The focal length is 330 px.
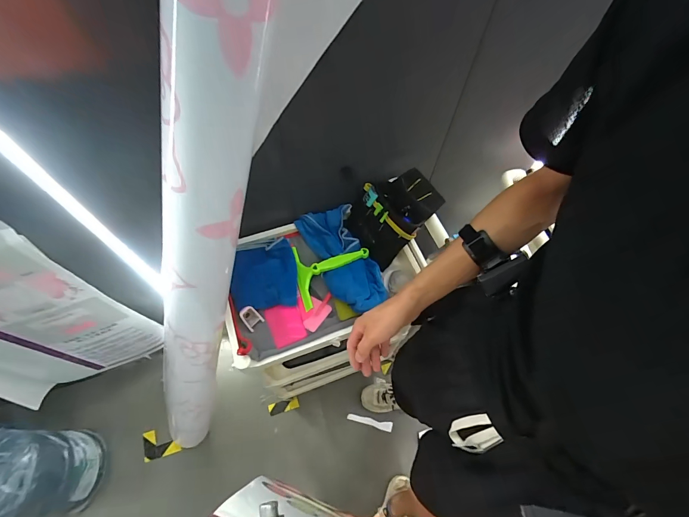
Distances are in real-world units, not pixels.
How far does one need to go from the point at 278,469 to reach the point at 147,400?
1.836 ft

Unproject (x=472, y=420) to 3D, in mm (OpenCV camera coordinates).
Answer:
(177, 223, 458)

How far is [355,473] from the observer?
1222mm

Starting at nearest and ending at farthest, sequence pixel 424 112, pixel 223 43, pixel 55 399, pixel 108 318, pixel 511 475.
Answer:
1. pixel 223 43
2. pixel 511 475
3. pixel 424 112
4. pixel 108 318
5. pixel 55 399

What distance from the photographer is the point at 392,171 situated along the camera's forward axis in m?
0.910

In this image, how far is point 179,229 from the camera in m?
0.659

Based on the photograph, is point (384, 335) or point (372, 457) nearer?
point (384, 335)

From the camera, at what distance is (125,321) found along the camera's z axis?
3.283 feet

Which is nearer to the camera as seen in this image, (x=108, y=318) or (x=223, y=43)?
(x=223, y=43)

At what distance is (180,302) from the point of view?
2.364 feet

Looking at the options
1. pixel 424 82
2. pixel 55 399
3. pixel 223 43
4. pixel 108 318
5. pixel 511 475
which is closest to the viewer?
pixel 223 43

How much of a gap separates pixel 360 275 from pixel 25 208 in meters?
0.644

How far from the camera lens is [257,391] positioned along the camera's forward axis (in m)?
1.395

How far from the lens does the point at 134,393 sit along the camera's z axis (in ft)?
4.172

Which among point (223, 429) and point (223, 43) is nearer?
point (223, 43)

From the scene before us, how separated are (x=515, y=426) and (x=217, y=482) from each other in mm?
1210

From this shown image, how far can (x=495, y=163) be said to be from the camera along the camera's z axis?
106.7 cm

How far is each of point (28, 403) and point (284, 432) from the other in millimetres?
844

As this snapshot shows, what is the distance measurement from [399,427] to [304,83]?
1233 millimetres

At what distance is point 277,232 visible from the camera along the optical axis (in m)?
0.868

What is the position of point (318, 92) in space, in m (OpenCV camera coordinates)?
(-0.046, -0.293, 0.587)

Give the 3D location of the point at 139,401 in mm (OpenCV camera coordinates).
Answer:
(-772, 541, 1256)

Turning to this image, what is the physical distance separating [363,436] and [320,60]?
1.261 meters
